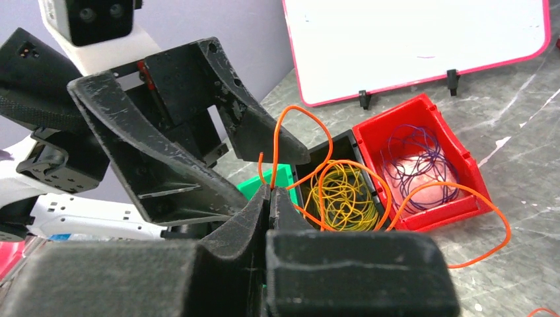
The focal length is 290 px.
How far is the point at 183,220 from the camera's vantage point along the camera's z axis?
18.8cm

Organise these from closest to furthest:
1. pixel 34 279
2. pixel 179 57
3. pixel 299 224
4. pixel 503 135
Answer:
pixel 34 279
pixel 299 224
pixel 179 57
pixel 503 135

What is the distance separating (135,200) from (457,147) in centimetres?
36.7

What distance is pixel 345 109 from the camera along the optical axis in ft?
1.966

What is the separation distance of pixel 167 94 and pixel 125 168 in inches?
2.33

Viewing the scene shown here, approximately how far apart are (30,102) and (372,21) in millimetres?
510

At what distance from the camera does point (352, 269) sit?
0.103 ft

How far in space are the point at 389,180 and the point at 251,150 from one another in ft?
1.030

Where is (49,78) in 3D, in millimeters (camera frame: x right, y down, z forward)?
(-171, -57, 206)

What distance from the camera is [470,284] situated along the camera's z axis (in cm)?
35.5

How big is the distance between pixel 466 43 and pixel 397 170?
224mm

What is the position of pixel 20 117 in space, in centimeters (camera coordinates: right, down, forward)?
(-19.8, -3.0, 21.2)

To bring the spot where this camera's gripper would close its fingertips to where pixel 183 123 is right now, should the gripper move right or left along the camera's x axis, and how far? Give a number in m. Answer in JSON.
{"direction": "left", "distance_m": 0.070}

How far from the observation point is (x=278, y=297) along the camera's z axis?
1.17 inches

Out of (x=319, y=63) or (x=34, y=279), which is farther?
(x=319, y=63)

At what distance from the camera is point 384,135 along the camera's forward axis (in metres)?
0.473

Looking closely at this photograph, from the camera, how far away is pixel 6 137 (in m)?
0.565

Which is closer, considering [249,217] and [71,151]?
[249,217]

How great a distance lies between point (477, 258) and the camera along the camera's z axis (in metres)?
0.362

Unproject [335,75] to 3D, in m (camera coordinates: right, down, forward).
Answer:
(0.102, -0.167, 0.587)

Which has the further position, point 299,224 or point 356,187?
point 356,187

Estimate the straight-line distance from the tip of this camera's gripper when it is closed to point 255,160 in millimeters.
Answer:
92

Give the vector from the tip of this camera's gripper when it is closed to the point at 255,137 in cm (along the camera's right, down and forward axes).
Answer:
(-1.8, -3.4, 7.4)

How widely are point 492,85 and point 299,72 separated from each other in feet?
1.183

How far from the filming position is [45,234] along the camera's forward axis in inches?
17.05

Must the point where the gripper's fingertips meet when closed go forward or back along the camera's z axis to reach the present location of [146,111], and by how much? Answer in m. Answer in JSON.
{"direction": "forward", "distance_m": 0.043}

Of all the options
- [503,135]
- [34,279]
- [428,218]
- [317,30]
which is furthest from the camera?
[317,30]
